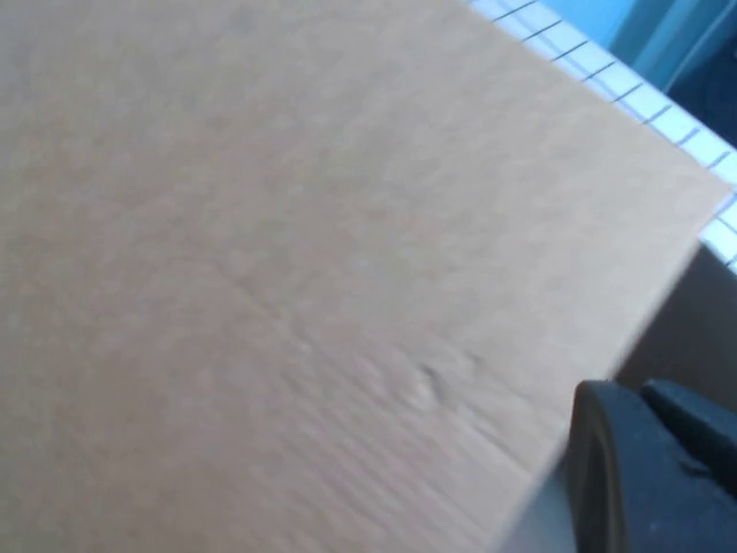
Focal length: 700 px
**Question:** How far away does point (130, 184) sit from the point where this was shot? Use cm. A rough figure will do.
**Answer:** Roughly 21 centimeters.

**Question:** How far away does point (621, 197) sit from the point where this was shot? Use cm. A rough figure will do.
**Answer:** Roughly 25 centimeters.

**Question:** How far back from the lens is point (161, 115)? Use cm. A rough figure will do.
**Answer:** Roughly 23 centimeters.

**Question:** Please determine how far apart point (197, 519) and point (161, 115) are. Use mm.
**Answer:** Roughly 129 millimeters.

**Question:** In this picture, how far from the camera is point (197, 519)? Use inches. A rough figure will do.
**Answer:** Roughly 7 inches.

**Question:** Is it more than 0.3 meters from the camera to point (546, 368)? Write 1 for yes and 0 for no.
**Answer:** 0

